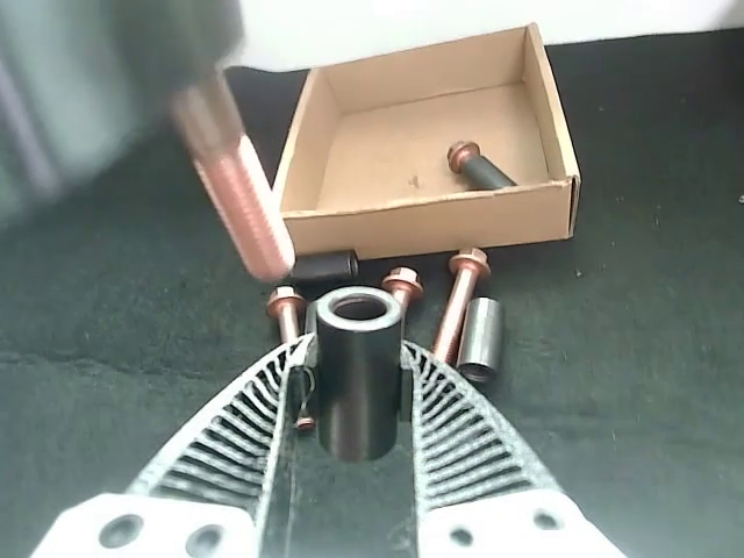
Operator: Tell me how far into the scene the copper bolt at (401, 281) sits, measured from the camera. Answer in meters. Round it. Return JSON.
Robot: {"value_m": 0.27}
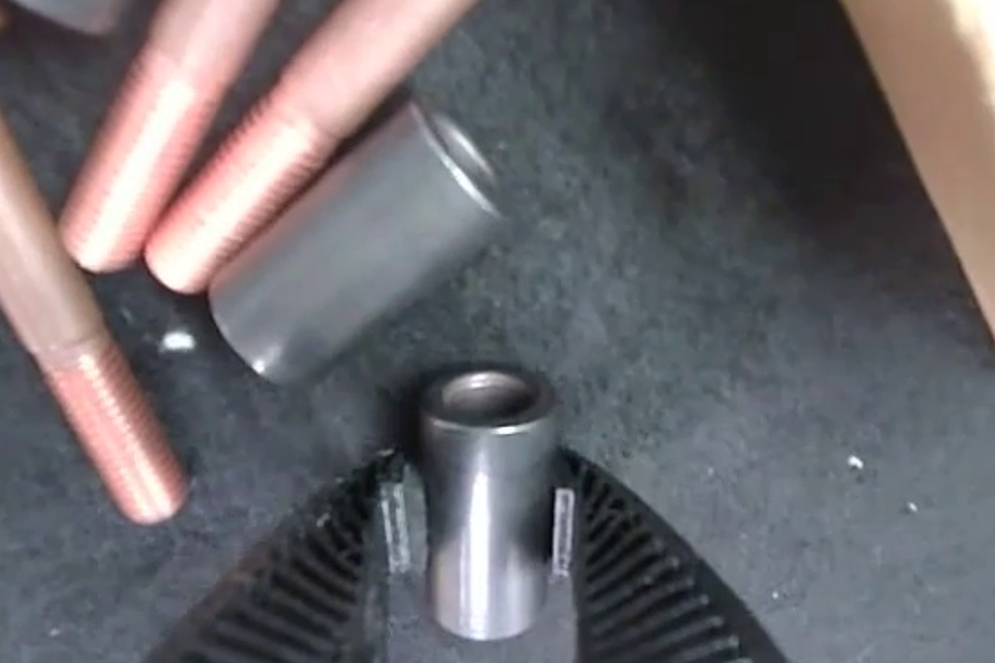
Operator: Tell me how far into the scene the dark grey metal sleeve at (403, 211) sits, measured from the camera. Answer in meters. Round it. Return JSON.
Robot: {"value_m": 0.11}
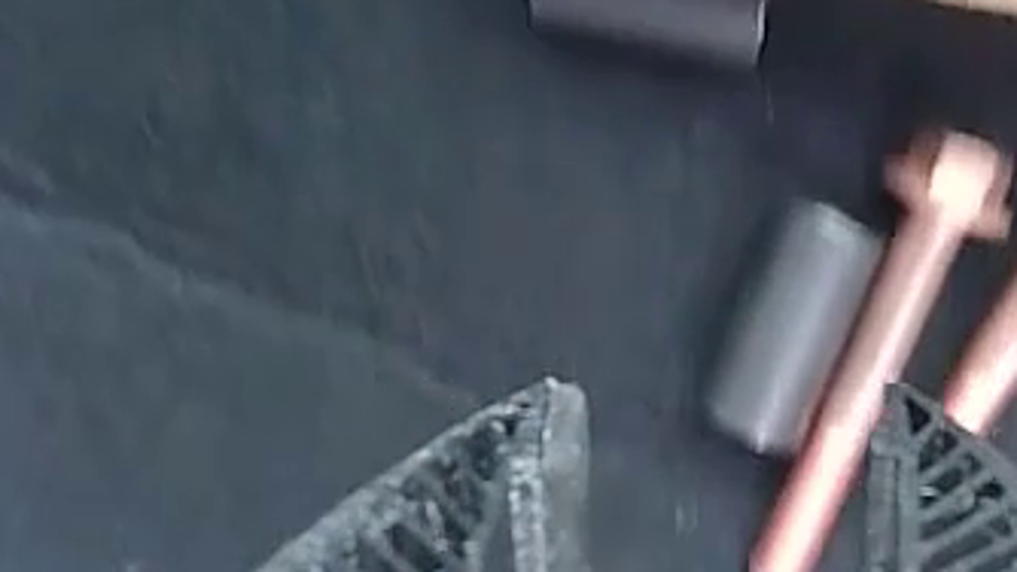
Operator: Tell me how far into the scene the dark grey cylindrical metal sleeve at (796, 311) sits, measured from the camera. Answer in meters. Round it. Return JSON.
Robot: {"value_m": 0.22}
